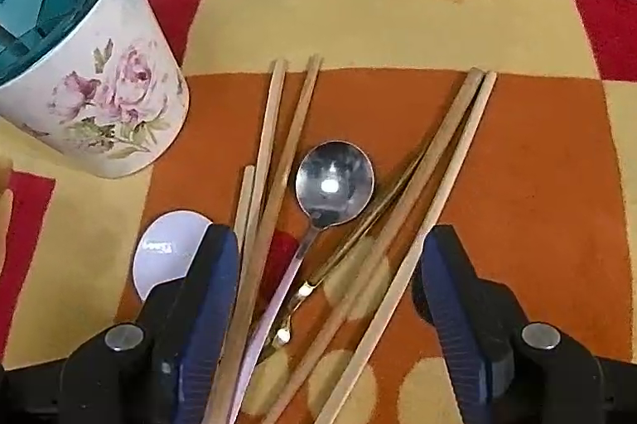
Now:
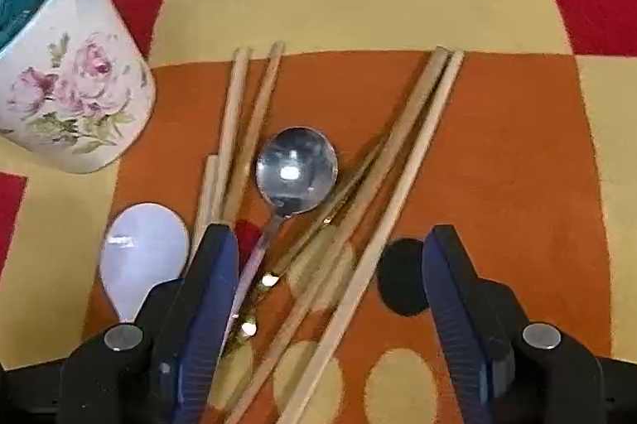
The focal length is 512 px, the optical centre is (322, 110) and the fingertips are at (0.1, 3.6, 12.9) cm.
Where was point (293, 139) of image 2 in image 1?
[334, 153]
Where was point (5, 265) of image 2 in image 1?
[30, 267]
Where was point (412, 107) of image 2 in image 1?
[448, 125]
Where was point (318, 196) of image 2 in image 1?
[356, 209]
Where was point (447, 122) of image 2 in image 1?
[481, 140]
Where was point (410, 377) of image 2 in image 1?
[442, 384]
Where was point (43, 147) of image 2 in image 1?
[77, 151]
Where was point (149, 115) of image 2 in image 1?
[183, 123]
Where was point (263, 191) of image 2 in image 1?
[301, 202]
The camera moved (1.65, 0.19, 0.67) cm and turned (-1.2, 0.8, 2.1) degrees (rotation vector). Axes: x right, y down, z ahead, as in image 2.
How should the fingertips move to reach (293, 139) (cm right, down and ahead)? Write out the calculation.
Same point in image 1: (334, 153)
Lens distortion: small
Without the rotation = (334, 153) rotated by (1.2, -0.8, -2.1) degrees = (328, 142)
Disparity in x = 328 - 293 = 35 px
Pixels from centre = 328 - 322 = 6 px
Depth = (focal length * move right - pixels from centre * move ahead) / disparity = (512 * 1.65 - 6 * 0.67) / 35 = (844.8 - 4.02) / 35 = 840.78 / 35 = 24.0 cm
Right of the camera = (x - centre x) * depth / focal length = (293 - 322) * 24.0 / 512 = -1.4 cm
Down from the camera = (y - centre y) * depth / focal length = (139 - 110) * 24.0 / 512 = 1.4 cm
Offset = (right, down, depth) - fingertips = (-1.4, 1.4, 24.0) - (0.1, 3.6, 12.9) = (-1.5, -2.2, 11.1) cm
Between the fingers? no
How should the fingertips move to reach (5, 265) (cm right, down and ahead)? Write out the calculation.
Same point in image 1: (30, 267)
Lens distortion: too large to triangulate
Depth ~ 27.2 cm
Right of the camera ~ -20.4 cm
Down from the camera ~ 9.9 cm
Offset = (right, down, depth) - fingertips = (-20.4, 9.9, 27.2) - (0.1, 3.6, 12.9) = (-20.5, 6.3, 14.3) cm
Between the fingers? no
